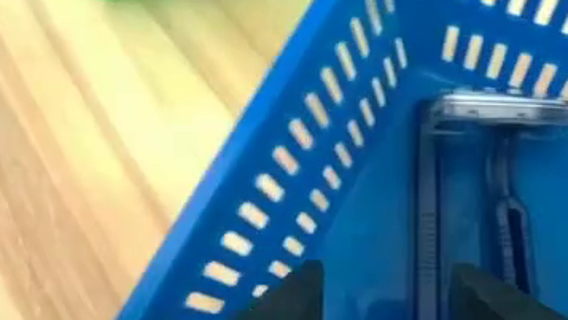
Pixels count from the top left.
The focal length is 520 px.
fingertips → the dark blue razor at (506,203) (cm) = 4.5
